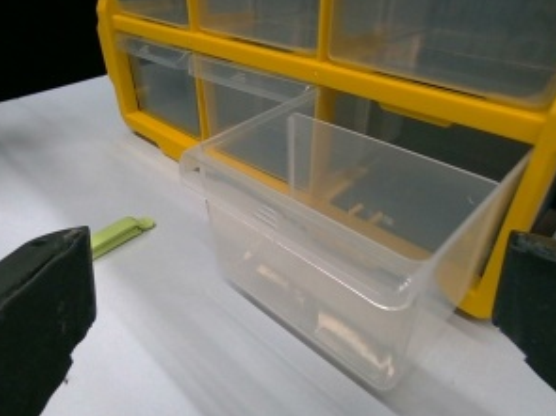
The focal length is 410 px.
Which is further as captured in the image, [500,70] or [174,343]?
[174,343]

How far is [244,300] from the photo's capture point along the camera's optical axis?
24.8 cm

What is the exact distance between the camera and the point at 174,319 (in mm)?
235

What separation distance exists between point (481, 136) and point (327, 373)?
0.138m

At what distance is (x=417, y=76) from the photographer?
0.206 metres

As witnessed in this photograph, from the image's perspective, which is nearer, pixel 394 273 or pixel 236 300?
pixel 394 273

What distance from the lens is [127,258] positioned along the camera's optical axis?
0.907 ft

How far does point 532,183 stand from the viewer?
7.17 inches

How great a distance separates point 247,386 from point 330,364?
0.044m

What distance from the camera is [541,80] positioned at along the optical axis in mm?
172

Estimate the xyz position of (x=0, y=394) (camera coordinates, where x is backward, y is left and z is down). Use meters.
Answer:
(-0.059, 0.042, 0.028)

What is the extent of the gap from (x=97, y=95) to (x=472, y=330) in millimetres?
520

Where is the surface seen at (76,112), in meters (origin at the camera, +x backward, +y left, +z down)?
(-0.495, 0.252, -0.120)

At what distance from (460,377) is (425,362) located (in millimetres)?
17

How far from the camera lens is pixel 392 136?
0.784 feet

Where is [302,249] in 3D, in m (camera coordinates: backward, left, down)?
(-0.150, -0.009, 0.015)

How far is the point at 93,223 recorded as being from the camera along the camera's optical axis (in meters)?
0.310

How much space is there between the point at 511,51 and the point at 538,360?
14.0 cm

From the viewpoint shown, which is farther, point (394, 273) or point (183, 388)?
point (183, 388)

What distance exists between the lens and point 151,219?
0.314 metres

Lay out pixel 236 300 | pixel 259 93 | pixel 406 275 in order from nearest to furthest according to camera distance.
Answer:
1. pixel 406 275
2. pixel 236 300
3. pixel 259 93

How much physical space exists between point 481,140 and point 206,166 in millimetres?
130

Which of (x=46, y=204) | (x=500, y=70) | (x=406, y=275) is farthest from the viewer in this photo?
(x=46, y=204)
